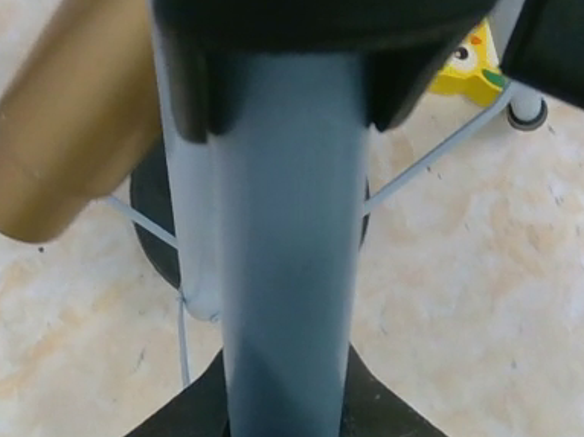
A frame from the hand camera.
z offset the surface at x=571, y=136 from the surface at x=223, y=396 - 0.26 m
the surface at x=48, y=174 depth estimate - 0.14 m
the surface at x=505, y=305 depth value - 0.32 m
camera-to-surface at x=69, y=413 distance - 0.28 m
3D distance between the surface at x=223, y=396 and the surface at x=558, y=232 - 0.29 m
